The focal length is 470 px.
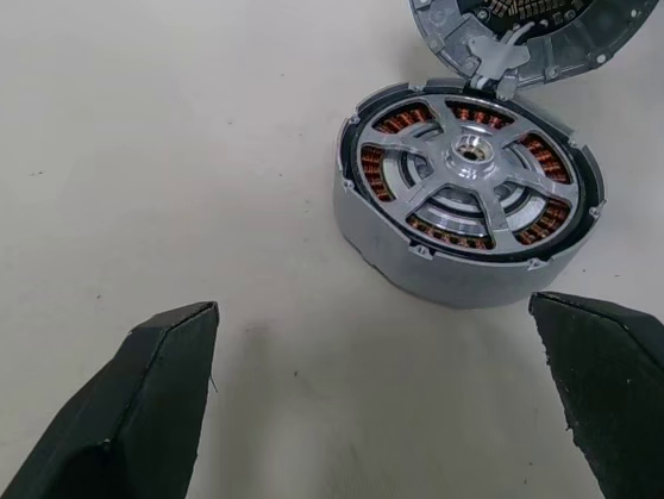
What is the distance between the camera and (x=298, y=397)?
0.13m

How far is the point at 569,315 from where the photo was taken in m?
0.09

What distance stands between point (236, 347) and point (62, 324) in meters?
0.05

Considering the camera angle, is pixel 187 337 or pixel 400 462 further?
pixel 400 462

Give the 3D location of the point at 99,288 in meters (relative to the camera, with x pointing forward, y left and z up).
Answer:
(0.140, 0.070, -0.012)

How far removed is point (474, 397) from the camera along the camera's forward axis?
0.435ft

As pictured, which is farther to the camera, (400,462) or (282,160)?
(282,160)

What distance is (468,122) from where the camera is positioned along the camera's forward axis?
168 millimetres

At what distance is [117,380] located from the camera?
0.07 meters

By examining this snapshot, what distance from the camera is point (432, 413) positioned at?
129mm

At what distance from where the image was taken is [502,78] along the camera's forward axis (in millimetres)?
169

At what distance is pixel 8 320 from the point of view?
13.1 centimetres

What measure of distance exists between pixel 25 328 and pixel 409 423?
112mm

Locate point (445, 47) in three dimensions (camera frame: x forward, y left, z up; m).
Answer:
(0.173, -0.041, 0.074)

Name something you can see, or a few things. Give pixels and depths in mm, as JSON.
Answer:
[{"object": "motor housing", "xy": [418, 249], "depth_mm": 136}, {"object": "spoked rotor", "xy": [473, 175], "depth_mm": 151}, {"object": "lid", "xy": [537, 18], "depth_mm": 159}]

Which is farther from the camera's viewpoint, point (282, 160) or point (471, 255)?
point (282, 160)

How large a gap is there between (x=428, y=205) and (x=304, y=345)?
0.189 ft

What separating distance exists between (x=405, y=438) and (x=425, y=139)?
0.10 m
